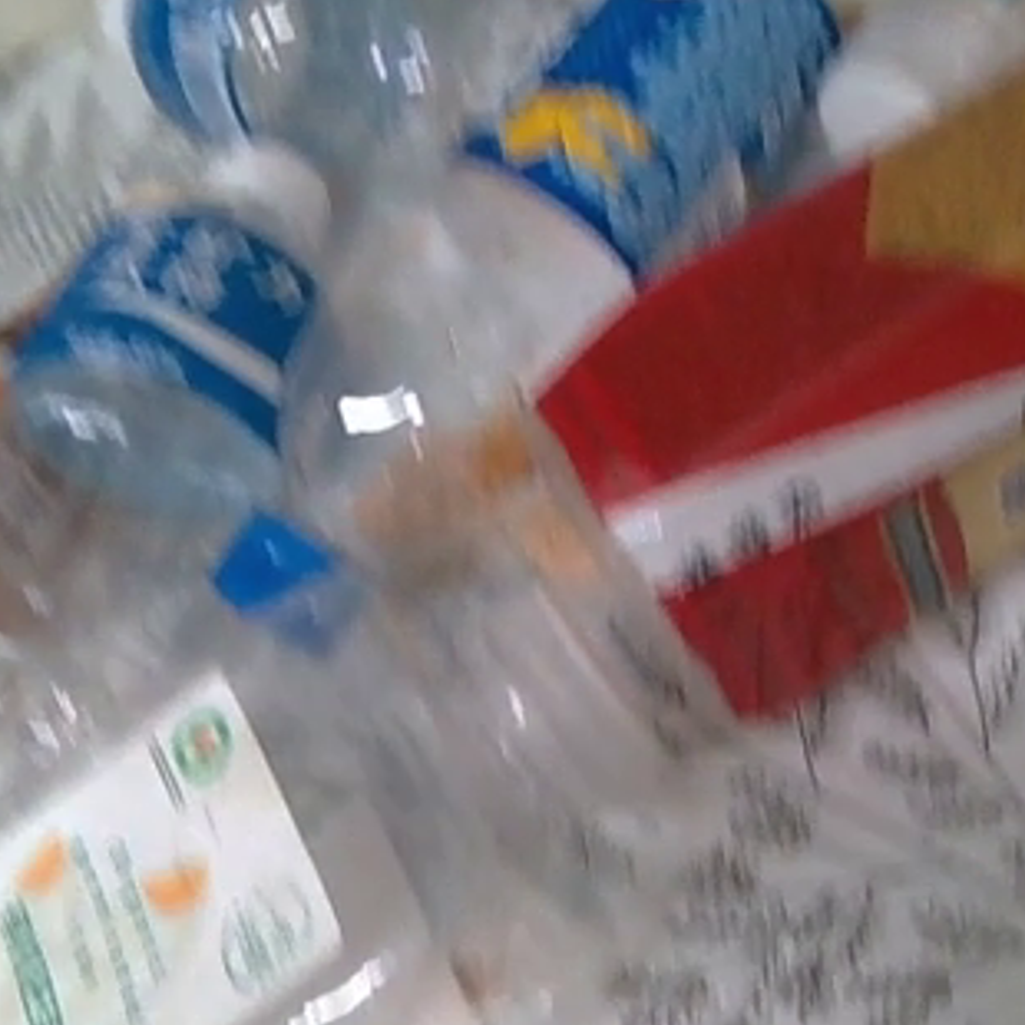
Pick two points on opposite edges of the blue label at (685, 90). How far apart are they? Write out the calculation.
Real size ≈ 4.8 cm
Edge pixels: (588, 18), (776, 159)
Apparent size = sqrt((776 - 588)^2 + (159 - 18)^2) = 235 px
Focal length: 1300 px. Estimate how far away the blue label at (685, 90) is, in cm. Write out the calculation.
Depth = focal length * real size / apparent size = 1300 * 4.8 / 235 = 26.6 cm
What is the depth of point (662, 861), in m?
0.234
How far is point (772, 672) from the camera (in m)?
0.217
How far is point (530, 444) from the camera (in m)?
0.214
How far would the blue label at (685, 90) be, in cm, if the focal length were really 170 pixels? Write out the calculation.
Depth = focal length * real size / apparent size = 170 * 4.8 / 235 = 3.5 cm
